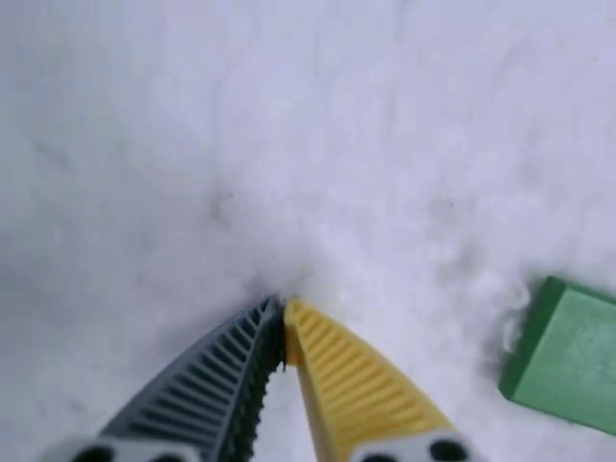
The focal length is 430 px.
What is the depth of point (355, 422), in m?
0.083
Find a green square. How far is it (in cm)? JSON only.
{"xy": [569, 357], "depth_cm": 11.3}
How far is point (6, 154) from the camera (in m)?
0.116
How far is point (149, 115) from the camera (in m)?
0.113
